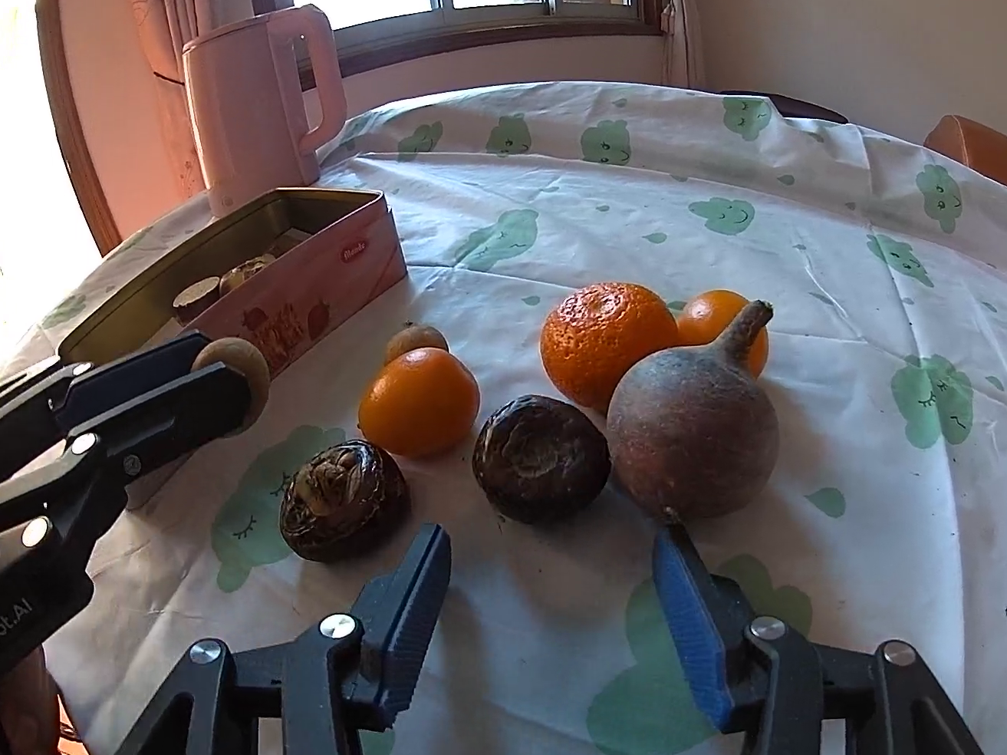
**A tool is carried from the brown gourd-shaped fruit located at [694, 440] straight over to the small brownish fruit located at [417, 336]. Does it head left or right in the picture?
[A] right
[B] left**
[B]

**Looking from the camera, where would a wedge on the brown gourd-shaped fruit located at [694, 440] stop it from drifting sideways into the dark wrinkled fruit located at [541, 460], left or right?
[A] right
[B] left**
[B]

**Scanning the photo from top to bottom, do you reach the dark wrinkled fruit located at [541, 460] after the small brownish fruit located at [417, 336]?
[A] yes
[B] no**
[A]

